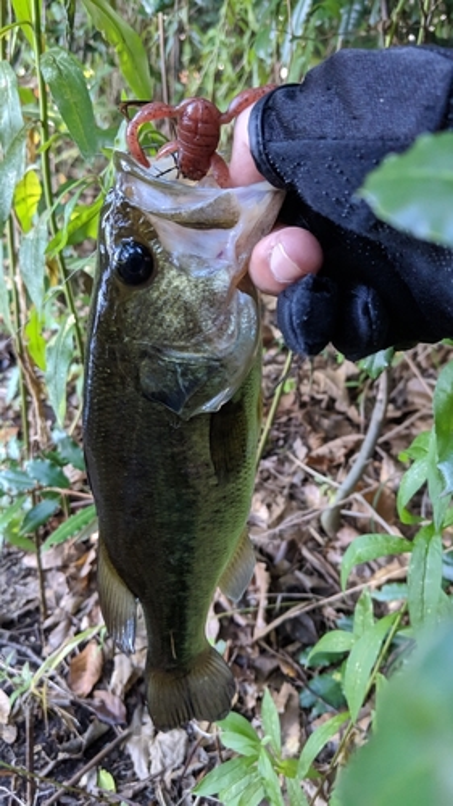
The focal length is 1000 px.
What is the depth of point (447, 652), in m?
0.26
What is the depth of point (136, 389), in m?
0.51
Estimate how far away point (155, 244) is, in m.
0.49
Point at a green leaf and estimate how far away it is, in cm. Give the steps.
Location: (60, 366)
Edges: (60, 424), (68, 316)
Span in the image = sqrt((68 - 60)^2 + (424 - 316)^2) = 108 px
Actual span ≈ 6.9 cm
Depth = focal length * actual span / span in the image = 1000 * 6.9 / 108 = 63.9 cm
